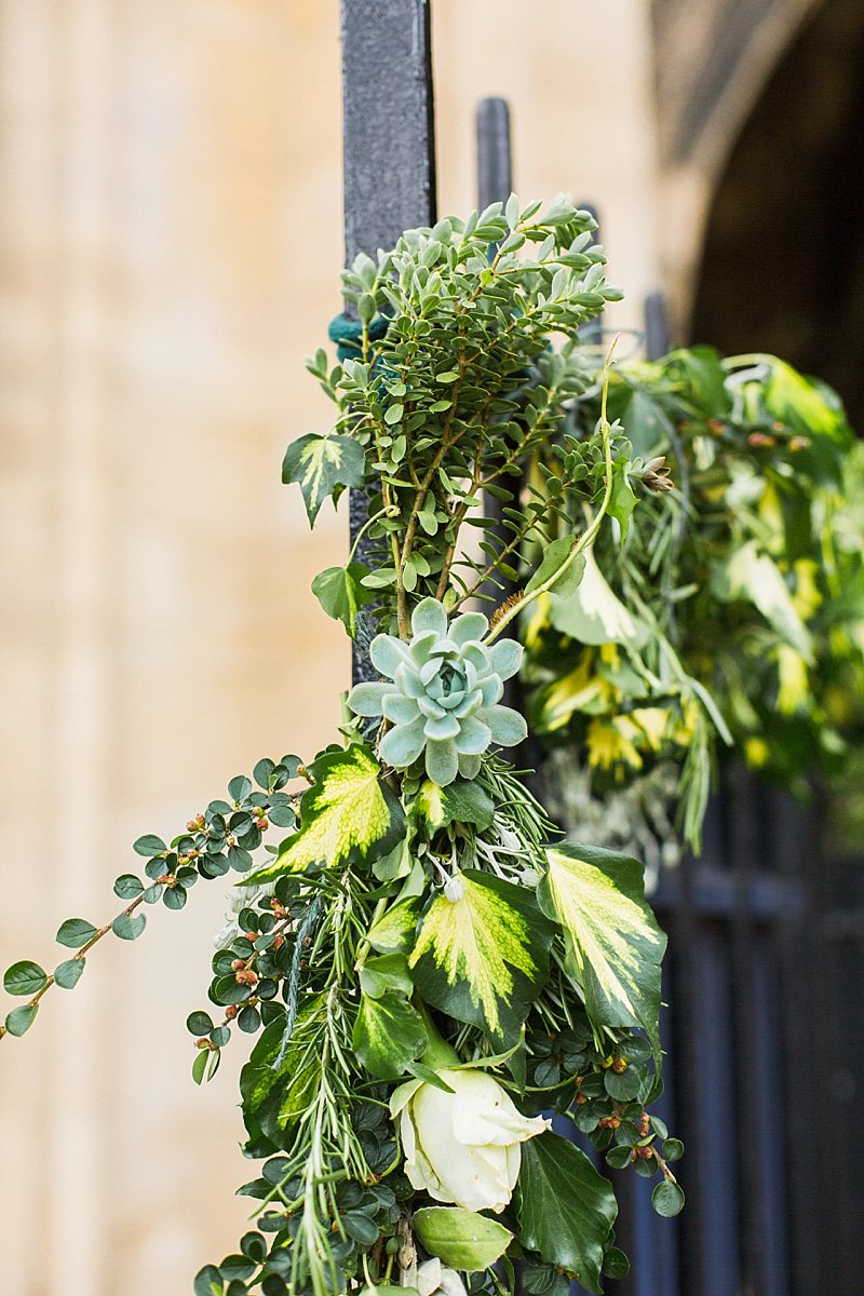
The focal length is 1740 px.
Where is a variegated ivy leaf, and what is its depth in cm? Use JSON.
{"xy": [608, 933], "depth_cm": 68.9}
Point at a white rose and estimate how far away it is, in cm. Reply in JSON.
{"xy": [462, 1138], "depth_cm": 64.6}
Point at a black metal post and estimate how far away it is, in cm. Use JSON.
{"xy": [493, 192], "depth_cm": 102.9}
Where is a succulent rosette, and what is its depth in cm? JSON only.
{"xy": [442, 693], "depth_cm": 66.6}
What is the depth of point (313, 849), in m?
0.663
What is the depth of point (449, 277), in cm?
71.5
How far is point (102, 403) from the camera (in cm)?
134.6
